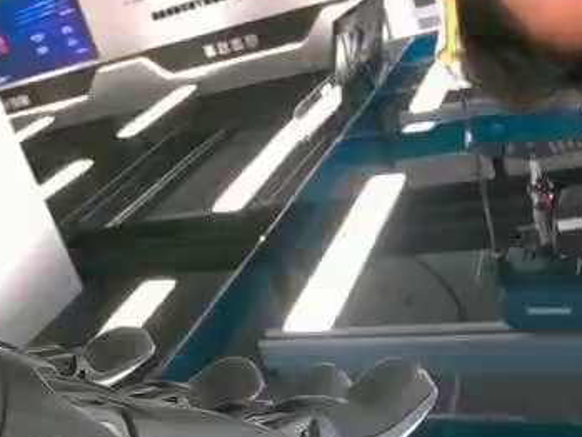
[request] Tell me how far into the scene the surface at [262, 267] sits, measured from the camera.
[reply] About 126.4 in.
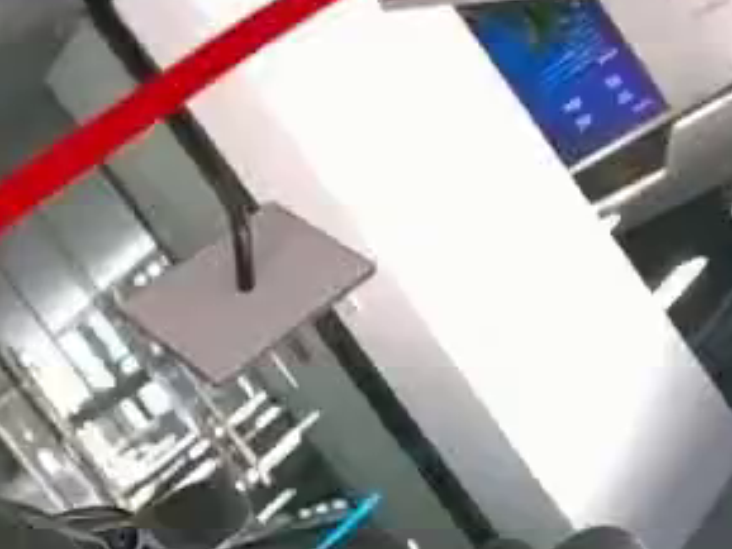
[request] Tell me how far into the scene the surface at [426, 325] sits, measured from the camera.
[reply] About 138.4 in.
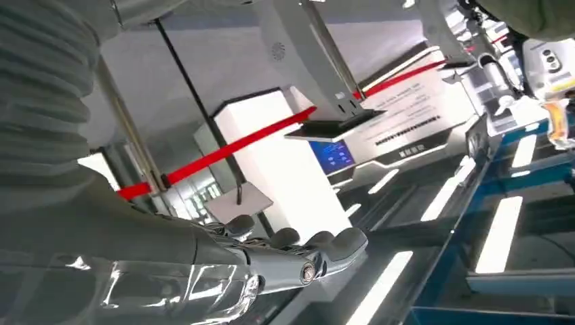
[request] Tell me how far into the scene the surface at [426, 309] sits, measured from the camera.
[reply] About 87.2 in.
